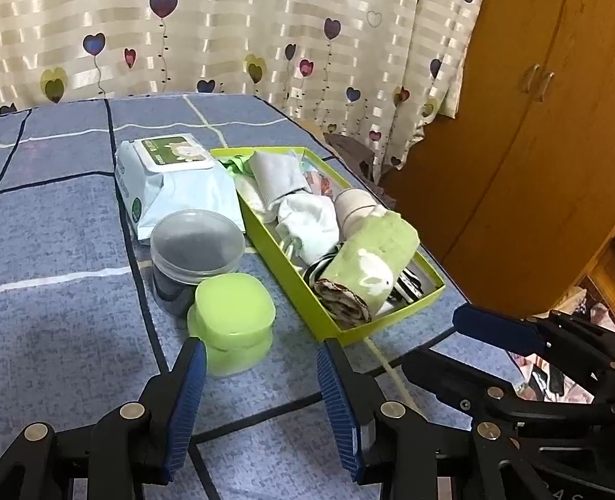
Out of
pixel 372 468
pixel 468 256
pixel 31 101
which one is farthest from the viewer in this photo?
pixel 468 256

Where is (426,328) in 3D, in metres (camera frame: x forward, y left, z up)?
(0.317, -0.123, -0.078)

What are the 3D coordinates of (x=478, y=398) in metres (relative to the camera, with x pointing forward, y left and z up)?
(0.111, -0.071, -0.057)

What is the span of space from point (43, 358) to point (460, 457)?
251 millimetres

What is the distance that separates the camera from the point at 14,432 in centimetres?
12.5

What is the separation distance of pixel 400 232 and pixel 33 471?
304 millimetres

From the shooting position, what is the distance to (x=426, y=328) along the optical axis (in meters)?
0.318

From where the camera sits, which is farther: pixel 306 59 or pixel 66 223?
pixel 306 59

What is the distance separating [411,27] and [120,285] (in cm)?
99.9

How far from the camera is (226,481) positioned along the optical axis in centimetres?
16.3

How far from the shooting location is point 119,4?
0.443 meters

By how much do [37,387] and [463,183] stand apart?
114.8 cm

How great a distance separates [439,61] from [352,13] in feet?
0.992

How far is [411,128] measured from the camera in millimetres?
1002

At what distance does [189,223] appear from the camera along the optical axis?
0.794 ft

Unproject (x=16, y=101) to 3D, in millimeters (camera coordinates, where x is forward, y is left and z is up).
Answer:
(414, 555, 309)

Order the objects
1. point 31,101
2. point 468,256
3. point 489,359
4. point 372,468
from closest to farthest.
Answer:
1. point 372,468
2. point 489,359
3. point 31,101
4. point 468,256

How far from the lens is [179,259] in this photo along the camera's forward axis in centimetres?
21.5

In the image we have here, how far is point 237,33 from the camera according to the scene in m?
0.646

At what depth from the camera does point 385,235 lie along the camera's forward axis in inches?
11.63

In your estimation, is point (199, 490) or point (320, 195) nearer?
point (199, 490)

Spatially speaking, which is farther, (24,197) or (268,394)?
(24,197)

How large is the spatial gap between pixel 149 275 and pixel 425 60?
98.1 cm
